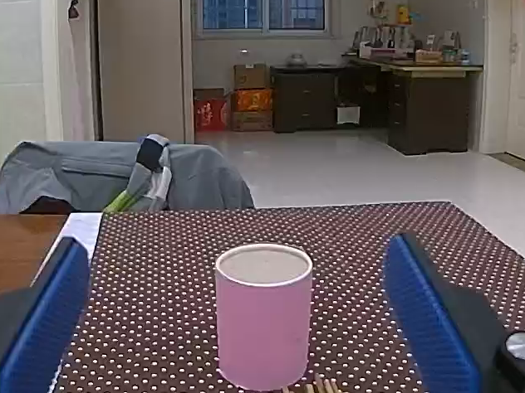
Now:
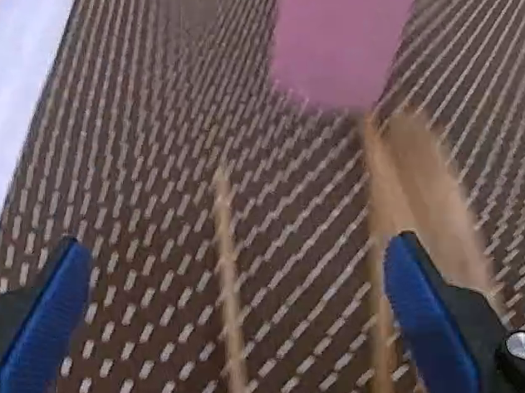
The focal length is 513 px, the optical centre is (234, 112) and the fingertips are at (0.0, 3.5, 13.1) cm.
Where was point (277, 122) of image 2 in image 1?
out of view
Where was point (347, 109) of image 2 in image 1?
[273, 390]
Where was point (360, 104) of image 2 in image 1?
[282, 386]
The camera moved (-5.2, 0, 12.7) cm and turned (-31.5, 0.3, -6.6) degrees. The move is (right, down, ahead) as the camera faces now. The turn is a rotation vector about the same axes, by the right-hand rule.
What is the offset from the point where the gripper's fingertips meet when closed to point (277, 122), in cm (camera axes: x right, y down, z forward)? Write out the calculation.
Same point in image 1: out of view, so can't triangulate
Estimated depth ≈ 30.7 cm
Right of the camera = (x - centre x) × depth / focal length = (277 - 234) × 30.7 / 513 = 2.6 cm
Down from the camera = (y - centre y) × depth / focal length = (122 - 112) × 30.7 / 513 = 0.6 cm
Offset = (right, down, depth) - fingertips = (2.6, 0.6, 30.7) - (0.0, 3.5, 13.1) = (2.6, -2.9, 17.6) cm
If I closed now, would that point be between the fingertips? no
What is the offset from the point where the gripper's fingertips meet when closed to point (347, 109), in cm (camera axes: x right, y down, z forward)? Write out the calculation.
Same point in image 1: (273, 390)
Lens distortion: noticeable, but triangulation still works here
Without the rotation = (273, 390) rotated by (31.5, -0.3, 6.6) degrees = (253, 87)
Disparity in x = 253 - 347 = -94 px
Pixels from centre = 253 - 234 = 19 px
Depth = (focal length × move right - pixels from centre × move ahead) / disparity = (513 × (-5.2) - 19 × 12.7) / (-94) = (-2667.6 - 241.3) / (-94) = -2908.9 / (-94) = 30.9 cm
Right of the camera = (x - centre x) × depth / focal length = (347 - 234) × 30.9 / 513 = 6.8 cm
Down from the camera = (y - centre y) × depth / focal length = (109 - 112) × 30.9 / 513 = -0.2 cm
Offset = (right, down, depth) - fingertips = (6.8, -0.2, 30.9) - (0.0, 3.5, 13.1) = (6.8, -3.7, 17.8) cm
If I closed now, would that point be between the fingertips? no
